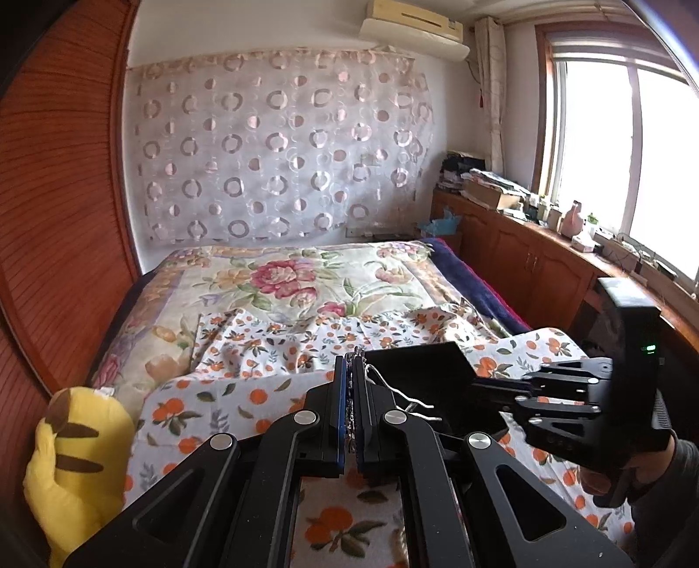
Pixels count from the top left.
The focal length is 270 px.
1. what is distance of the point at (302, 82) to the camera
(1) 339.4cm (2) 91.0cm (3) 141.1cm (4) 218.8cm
(3) 141.1cm
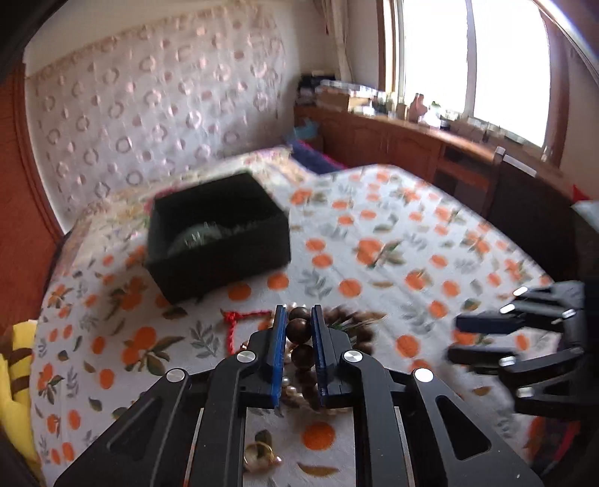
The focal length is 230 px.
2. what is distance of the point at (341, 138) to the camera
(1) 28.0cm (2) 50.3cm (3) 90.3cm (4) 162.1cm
(4) 162.1cm
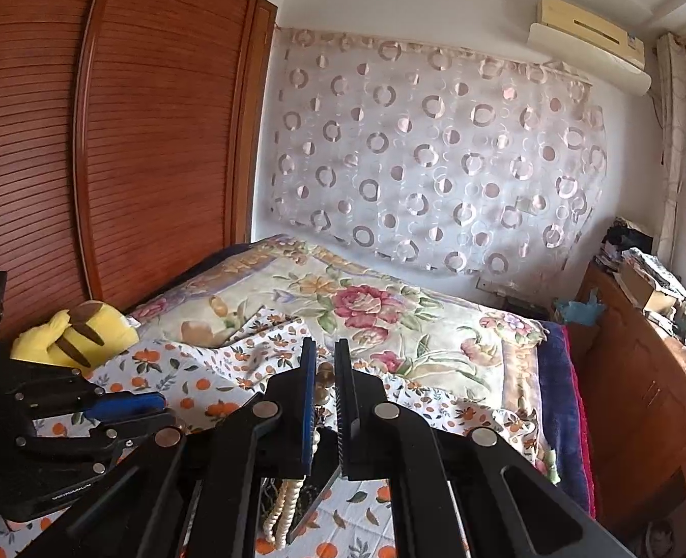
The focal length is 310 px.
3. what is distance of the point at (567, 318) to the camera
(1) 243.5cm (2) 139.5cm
(2) 139.5cm
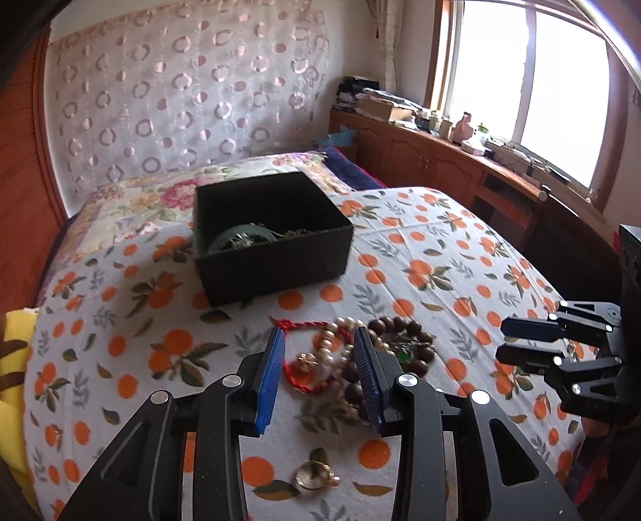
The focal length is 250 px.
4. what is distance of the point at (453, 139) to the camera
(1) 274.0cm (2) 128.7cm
(2) 128.7cm
